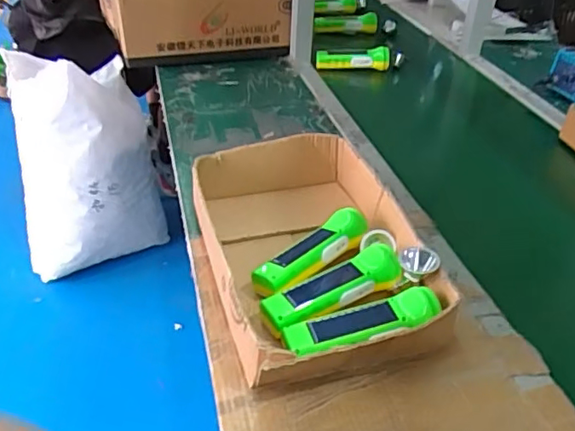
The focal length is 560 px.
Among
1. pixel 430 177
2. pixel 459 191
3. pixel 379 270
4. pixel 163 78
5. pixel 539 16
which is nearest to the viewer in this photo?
pixel 379 270

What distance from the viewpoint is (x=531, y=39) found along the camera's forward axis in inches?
59.77

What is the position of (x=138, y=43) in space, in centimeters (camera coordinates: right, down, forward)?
(-30.0, -34.6, 115.8)

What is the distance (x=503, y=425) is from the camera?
0.528 metres

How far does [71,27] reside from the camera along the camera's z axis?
163.6cm

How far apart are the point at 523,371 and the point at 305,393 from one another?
0.229m

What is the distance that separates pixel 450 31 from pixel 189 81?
781 millimetres

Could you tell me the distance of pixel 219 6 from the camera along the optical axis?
117.5 cm

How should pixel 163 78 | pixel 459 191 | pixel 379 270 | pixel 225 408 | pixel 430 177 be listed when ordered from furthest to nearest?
pixel 430 177 > pixel 459 191 > pixel 163 78 > pixel 379 270 > pixel 225 408

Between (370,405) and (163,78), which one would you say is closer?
(370,405)

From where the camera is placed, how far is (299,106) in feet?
3.483

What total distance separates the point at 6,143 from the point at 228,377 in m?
2.076

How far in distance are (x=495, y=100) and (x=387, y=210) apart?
2.378 ft

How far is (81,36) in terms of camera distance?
165.8 centimetres

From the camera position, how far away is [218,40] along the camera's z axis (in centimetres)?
120.3

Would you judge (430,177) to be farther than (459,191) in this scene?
Yes

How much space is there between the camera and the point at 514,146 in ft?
4.201

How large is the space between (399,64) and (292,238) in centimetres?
69.7

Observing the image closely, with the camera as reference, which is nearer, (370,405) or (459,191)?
(370,405)

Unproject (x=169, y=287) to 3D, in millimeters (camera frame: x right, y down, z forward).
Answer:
(-349, 213, 1691)

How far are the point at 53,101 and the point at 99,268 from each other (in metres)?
0.517

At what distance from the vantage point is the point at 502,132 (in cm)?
130.6

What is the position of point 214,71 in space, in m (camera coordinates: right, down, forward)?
(-0.151, -0.300, 1.183)
